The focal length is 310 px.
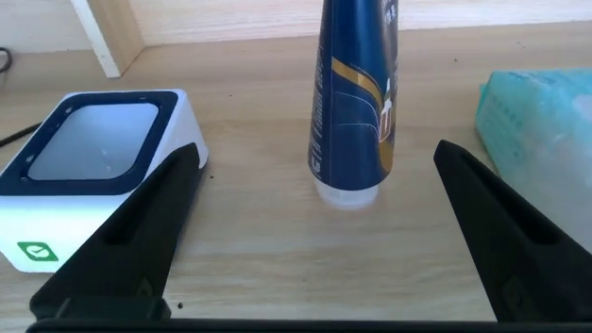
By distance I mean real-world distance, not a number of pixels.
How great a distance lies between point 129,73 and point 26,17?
0.594ft

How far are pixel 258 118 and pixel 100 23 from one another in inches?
8.82

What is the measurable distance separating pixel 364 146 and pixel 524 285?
103 millimetres

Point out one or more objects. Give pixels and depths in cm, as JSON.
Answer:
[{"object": "pale teal soft pack", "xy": [543, 108], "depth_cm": 19.9}]

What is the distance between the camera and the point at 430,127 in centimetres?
29.1

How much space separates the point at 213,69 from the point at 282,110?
0.445 feet

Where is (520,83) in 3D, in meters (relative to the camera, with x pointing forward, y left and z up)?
(0.218, -0.160, 0.059)

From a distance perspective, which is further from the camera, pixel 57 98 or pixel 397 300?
pixel 57 98

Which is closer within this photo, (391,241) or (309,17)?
(391,241)

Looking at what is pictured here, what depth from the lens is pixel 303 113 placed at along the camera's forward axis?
1.026 feet

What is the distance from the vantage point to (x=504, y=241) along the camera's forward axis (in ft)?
0.266

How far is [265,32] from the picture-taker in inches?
17.63

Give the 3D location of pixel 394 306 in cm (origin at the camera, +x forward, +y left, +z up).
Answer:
(17.3, -5.5, -7.9)

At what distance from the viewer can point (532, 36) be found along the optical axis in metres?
0.425

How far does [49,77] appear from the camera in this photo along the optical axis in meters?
0.395

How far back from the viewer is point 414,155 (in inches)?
10.40

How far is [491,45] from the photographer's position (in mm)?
408

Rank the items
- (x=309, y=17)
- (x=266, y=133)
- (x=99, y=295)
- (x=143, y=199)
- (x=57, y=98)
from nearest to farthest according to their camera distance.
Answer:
(x=99, y=295)
(x=143, y=199)
(x=266, y=133)
(x=57, y=98)
(x=309, y=17)
